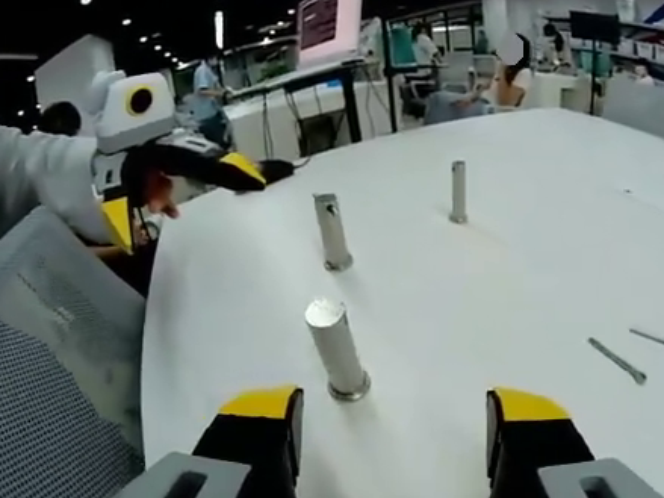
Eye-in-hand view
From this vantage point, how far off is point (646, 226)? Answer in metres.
0.227
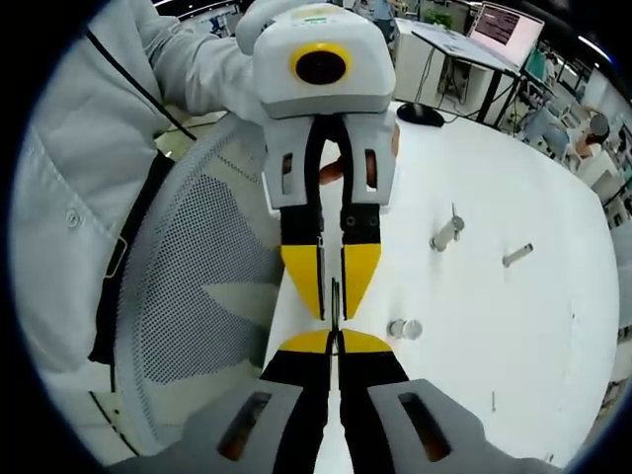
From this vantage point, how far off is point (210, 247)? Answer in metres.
0.221
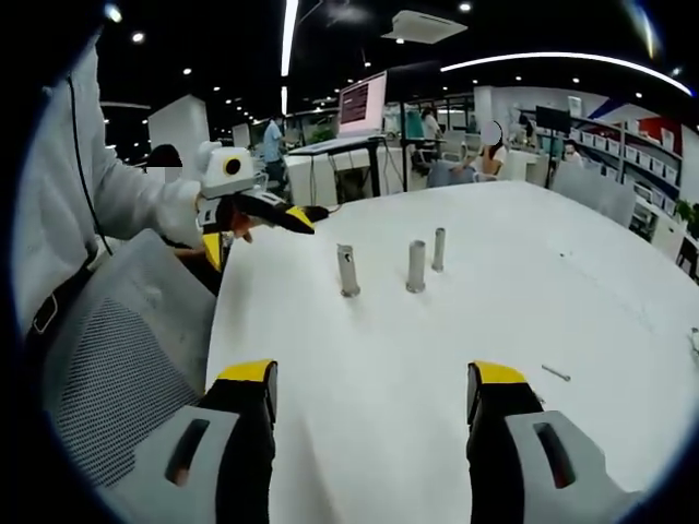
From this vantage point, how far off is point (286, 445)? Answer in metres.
0.136
